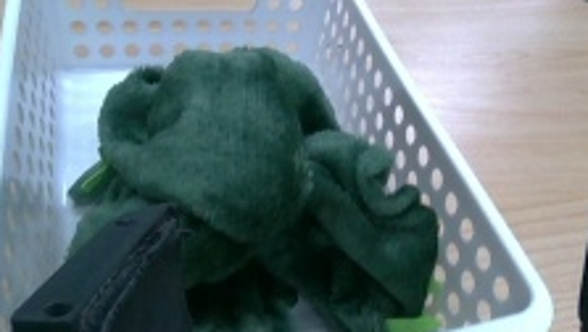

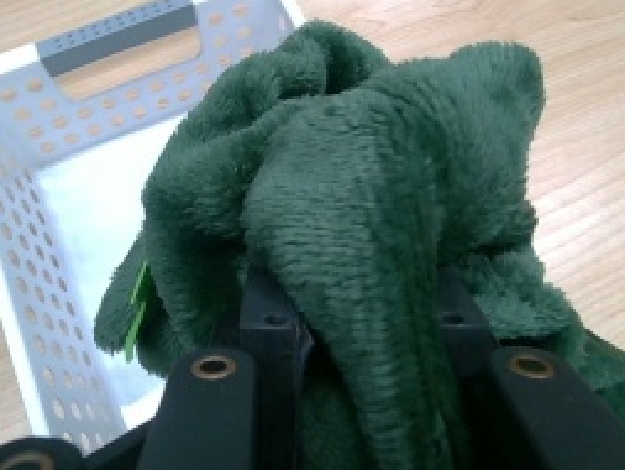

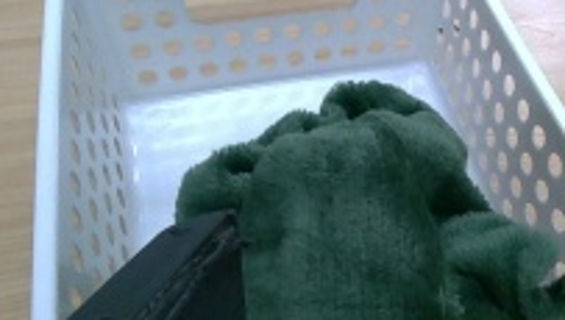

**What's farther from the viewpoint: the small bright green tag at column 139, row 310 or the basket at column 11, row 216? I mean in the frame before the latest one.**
basket

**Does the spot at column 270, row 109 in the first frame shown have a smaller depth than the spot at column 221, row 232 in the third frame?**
No.

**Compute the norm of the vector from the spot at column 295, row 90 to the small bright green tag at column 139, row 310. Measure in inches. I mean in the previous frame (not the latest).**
2.6

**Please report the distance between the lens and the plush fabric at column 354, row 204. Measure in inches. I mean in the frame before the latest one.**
3.1

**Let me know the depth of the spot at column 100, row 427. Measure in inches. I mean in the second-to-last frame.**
9.4

